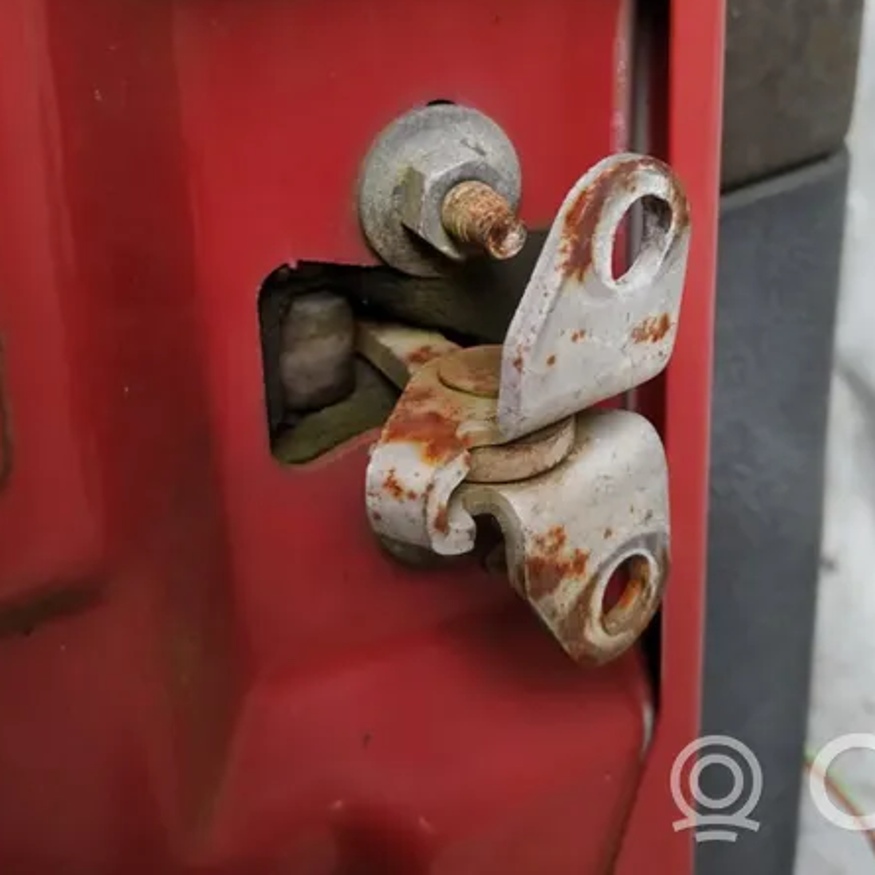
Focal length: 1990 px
Question: I'm wondering whether the hex nut near (429, 181) is less wide than 9.4 mm. (yes/no)
Answer: no

Question: How wide do my fingers need to spread to hold the metal bolt near (482, 219)?
Answer: 8 mm

Question: Measure how far the hex nut near (429, 181) and the metal bolt near (482, 219) are from each other.
Answer: 10 mm

Question: What is the real-world size of the hinge pin hole near (641, 240) at its longest?
Answer: 12 mm

